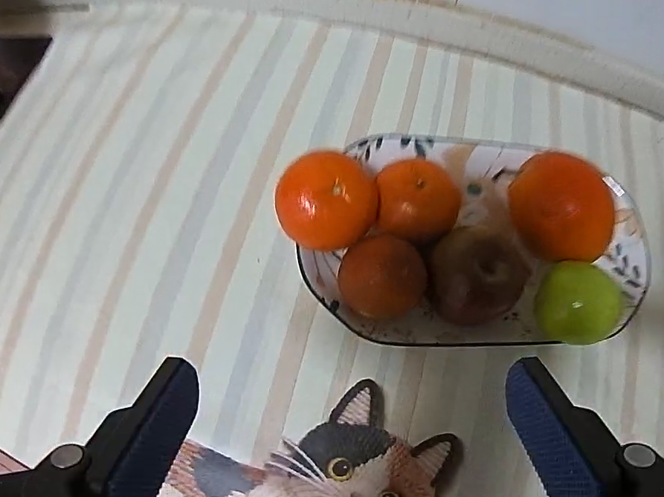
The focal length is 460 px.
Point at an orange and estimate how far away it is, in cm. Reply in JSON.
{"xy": [328, 200], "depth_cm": 26.7}
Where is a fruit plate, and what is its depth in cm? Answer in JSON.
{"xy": [480, 170], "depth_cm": 34.9}
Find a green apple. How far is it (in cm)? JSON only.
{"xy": [579, 301], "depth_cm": 25.8}
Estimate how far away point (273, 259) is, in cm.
32.8
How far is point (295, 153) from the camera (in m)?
0.37
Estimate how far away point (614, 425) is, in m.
0.28
